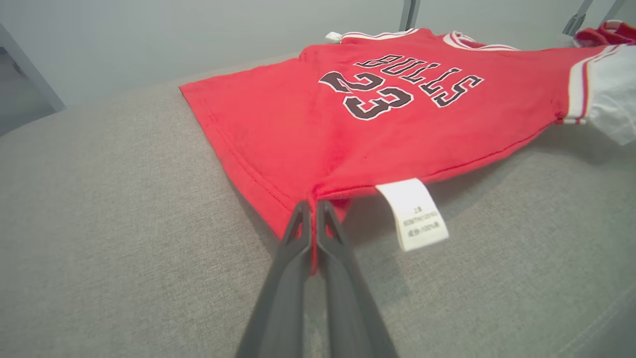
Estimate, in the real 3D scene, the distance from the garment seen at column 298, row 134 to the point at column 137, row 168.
15.3cm
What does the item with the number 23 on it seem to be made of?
Fabric
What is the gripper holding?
The edge of a red Bulls jersey
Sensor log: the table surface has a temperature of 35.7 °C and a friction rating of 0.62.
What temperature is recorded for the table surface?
35.7 °C
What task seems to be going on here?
Handling or folding clothes
